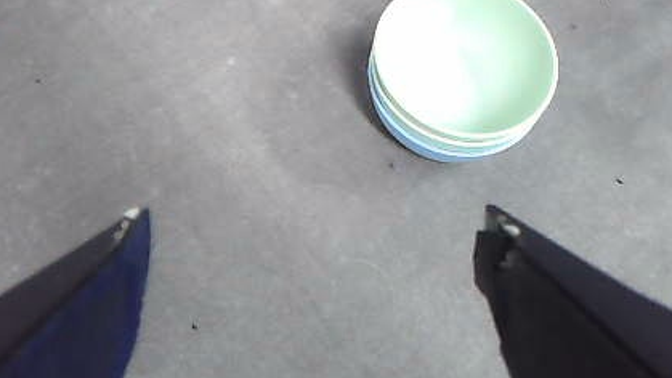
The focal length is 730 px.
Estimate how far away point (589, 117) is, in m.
0.617
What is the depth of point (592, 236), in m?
0.564
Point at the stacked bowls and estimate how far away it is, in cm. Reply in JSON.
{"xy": [464, 69], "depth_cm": 63.2}
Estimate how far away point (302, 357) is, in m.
0.503
